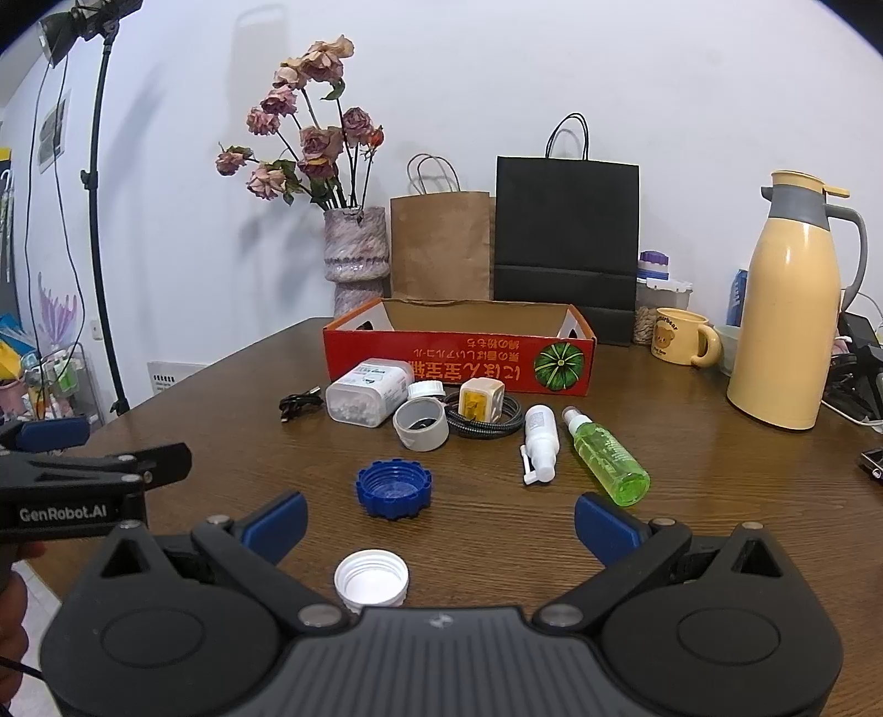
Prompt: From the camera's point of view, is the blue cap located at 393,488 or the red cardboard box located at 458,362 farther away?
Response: the red cardboard box

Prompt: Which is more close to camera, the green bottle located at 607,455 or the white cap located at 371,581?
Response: the white cap

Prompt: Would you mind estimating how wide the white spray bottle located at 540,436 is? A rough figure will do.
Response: 3 cm

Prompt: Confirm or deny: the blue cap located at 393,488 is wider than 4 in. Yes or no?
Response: no

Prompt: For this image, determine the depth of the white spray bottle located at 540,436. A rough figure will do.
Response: 34 cm

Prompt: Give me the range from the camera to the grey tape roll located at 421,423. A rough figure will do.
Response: 39 cm

